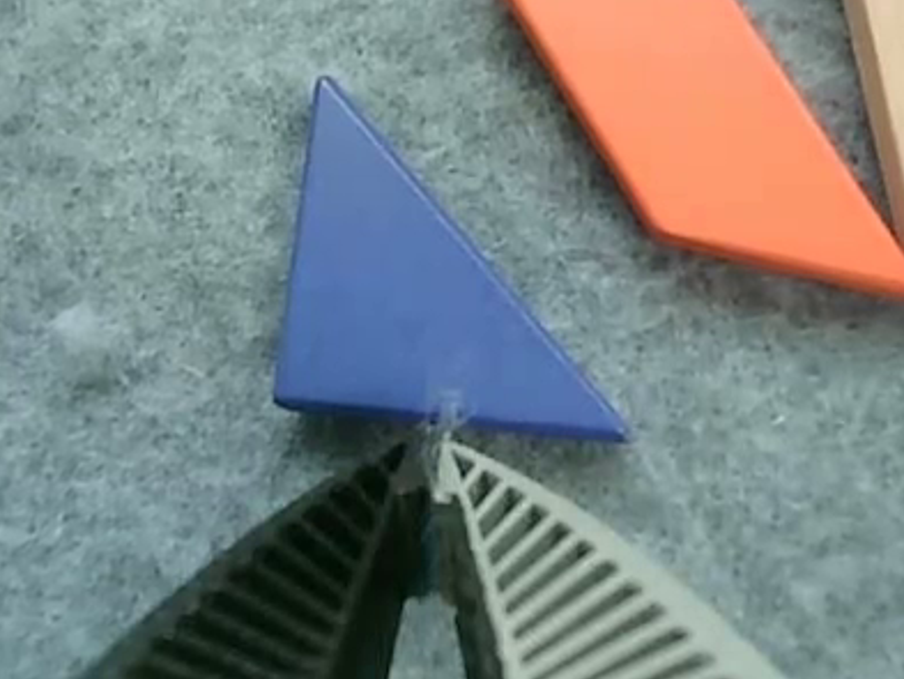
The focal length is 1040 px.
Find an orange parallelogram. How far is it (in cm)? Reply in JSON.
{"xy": [698, 116], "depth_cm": 13.4}
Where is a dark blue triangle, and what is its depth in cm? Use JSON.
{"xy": [410, 311], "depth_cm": 13.3}
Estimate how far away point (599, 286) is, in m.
0.14
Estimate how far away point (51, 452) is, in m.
0.14
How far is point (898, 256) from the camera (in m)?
0.13
